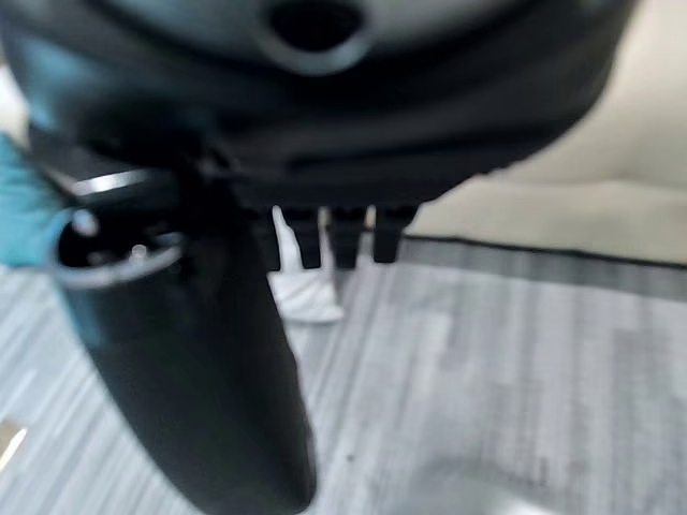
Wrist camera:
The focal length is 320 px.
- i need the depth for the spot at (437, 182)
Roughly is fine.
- 63 millimeters.
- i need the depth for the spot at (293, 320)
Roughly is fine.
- 813 millimeters.
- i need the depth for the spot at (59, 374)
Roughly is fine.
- 886 millimeters.
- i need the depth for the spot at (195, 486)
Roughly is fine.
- 61 millimeters.
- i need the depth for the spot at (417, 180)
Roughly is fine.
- 61 millimeters.
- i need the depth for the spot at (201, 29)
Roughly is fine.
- 41 millimeters.
